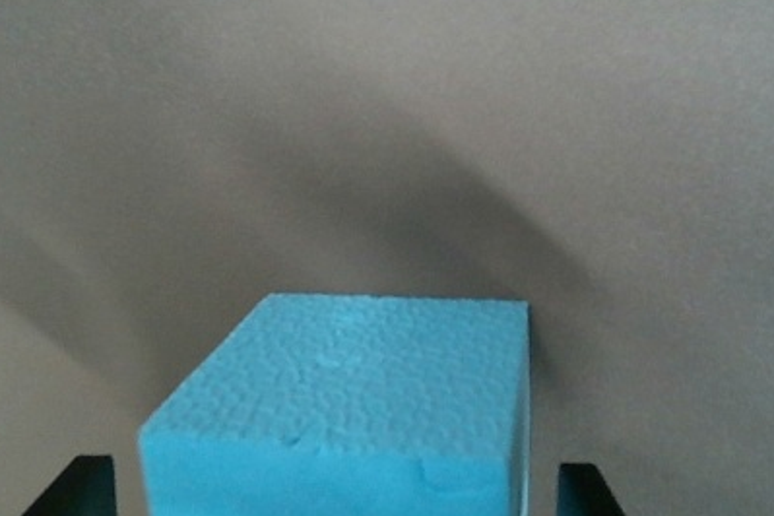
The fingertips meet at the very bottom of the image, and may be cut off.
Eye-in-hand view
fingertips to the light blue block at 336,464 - 5.8cm
